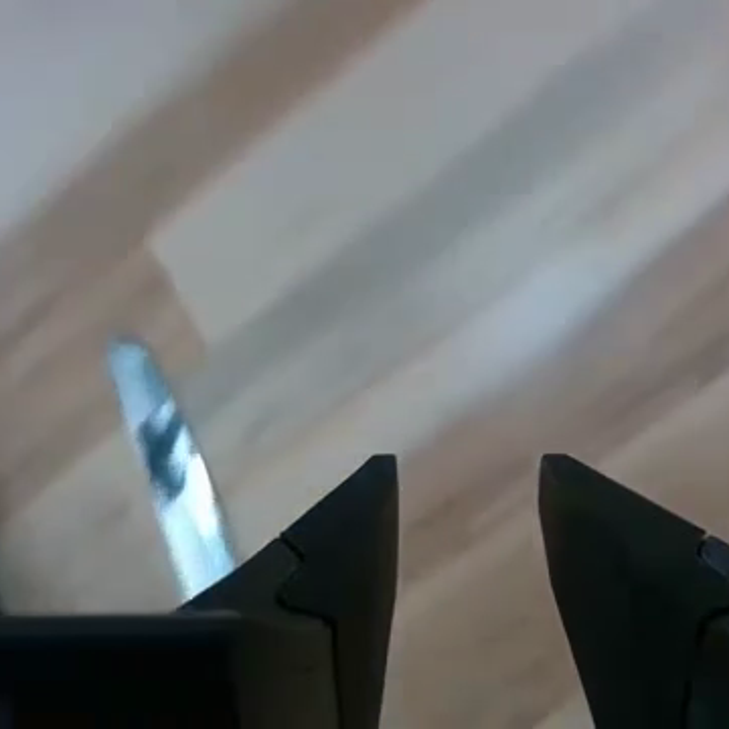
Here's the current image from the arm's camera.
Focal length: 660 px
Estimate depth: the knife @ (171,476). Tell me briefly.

Roughly 7.8 inches.

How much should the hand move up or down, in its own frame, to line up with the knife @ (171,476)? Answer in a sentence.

Move the gripper 1.6 inches down.

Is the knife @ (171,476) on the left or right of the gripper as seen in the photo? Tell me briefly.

Easy: left.

